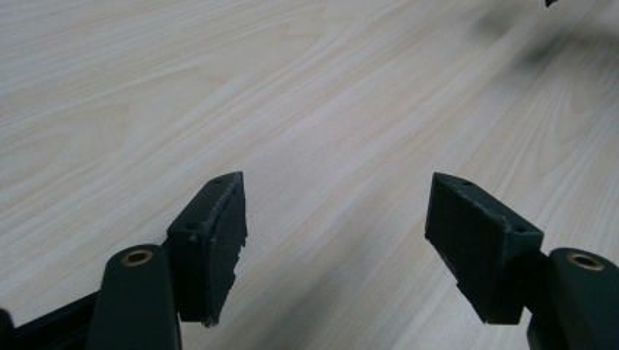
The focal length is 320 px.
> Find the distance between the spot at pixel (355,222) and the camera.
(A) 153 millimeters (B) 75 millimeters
(A) 153 millimeters
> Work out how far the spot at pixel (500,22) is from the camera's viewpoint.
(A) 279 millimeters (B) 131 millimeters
(A) 279 millimeters
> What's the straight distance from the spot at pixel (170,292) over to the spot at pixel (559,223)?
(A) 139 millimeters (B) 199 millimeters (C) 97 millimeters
(B) 199 millimeters
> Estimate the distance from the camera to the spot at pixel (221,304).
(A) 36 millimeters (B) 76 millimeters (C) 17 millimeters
(B) 76 millimeters
